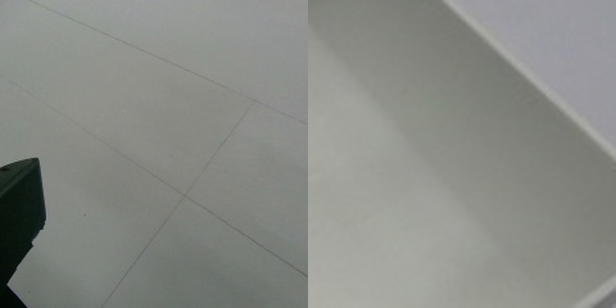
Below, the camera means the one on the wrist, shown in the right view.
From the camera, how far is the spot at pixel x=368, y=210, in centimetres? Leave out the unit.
26.4

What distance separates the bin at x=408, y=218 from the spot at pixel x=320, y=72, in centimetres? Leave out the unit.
9.8

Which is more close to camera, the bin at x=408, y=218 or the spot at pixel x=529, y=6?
bin at x=408, y=218

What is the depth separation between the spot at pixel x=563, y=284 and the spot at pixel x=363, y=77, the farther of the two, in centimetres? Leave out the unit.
8.1

